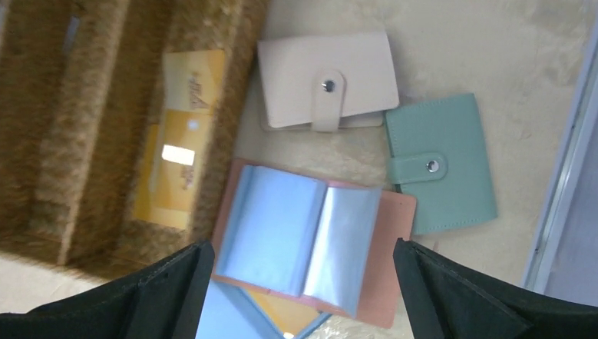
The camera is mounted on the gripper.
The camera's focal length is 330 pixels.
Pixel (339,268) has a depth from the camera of 25.0 cm.
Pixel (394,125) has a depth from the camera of 27.5 cm.
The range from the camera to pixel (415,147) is 27.4 cm.
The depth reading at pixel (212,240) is 27.8 cm.
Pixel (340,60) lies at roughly 27.3 cm from the camera.
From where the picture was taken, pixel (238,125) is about 29.3 cm away.
